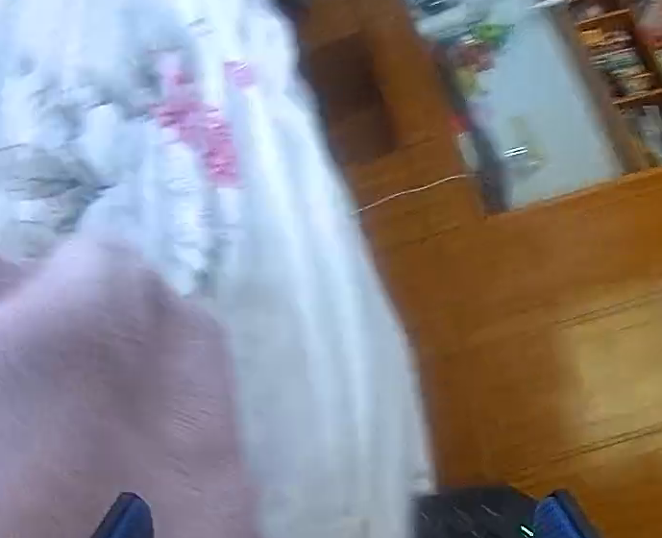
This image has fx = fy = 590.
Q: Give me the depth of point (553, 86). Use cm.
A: About 239.9 cm.
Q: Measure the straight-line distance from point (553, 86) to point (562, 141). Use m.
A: About 0.272 m.
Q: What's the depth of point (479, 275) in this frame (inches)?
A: About 68.7 in.
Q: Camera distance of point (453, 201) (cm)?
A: About 182.4 cm.
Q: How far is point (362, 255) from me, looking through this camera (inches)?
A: About 29.8 in.
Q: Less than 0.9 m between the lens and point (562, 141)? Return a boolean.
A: False
